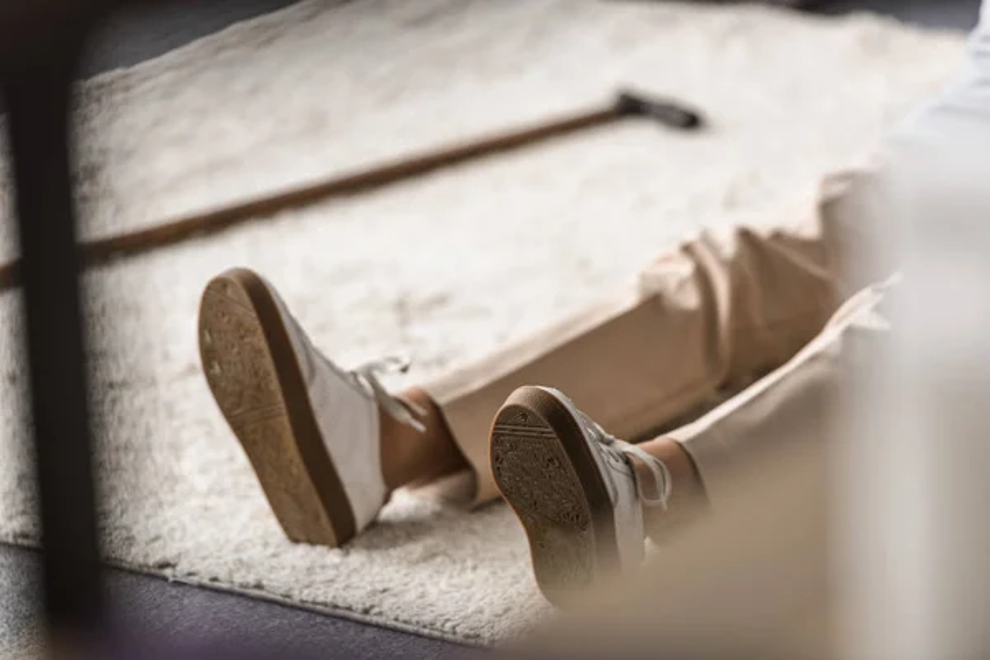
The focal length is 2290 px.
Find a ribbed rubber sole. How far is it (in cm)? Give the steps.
Location: (269, 408)
Edge pixels: (220, 276), (332, 546)
Size in the image = √((332 - 220)² + (546 - 276)²) = 292 px
Real size ≈ 24.3 cm
Distance = focal length · real size / size in the image = 2290 · 24.3 / 292 = 190.6 cm
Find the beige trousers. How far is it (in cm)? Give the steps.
Location: (697, 335)
Edge pixels: (456, 441), (881, 256)
Size in the image = √((881 - 456)² + (441 - 256)²) = 464 px
Real size ≈ 42.1 cm
Distance = focal length · real size / size in the image = 2290 · 42.1 / 464 = 207.8 cm
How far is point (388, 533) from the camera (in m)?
2.000
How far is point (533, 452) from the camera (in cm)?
171.8
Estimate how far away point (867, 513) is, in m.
1.111
